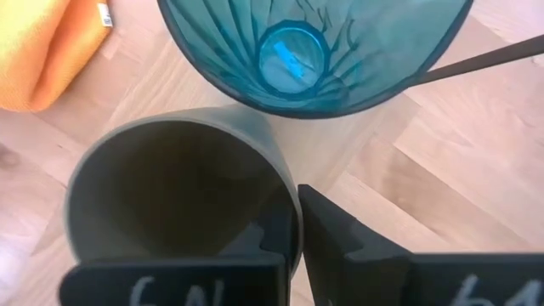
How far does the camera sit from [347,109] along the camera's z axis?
82 mm

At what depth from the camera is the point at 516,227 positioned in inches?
11.29

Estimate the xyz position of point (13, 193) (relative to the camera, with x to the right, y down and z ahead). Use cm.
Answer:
(-28.3, 4.4, 30.2)

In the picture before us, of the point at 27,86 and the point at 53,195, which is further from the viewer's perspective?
the point at 53,195

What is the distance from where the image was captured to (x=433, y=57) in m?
0.08

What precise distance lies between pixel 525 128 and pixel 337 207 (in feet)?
1.00

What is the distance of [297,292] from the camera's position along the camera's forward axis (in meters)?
0.30

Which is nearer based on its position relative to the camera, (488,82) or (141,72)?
(141,72)

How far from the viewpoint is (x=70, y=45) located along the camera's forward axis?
262 mm

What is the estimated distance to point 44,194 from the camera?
0.30m

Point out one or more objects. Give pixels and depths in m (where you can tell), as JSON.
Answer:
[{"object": "teal tumbler", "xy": [314, 51], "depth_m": 0.228}, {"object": "olive-green cup", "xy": [184, 191]}, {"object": "counter", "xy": [442, 170], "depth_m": 0.283}]

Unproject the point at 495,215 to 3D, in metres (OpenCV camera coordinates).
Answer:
(0.234, 0.065, 0.286)

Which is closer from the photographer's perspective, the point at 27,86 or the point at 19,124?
the point at 27,86

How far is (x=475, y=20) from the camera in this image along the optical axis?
26.4cm

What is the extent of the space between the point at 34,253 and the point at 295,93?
0.29 meters

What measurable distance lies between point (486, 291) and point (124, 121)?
0.892 ft

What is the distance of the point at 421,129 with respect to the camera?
10.97 inches

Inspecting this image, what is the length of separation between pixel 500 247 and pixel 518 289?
33.9 centimetres
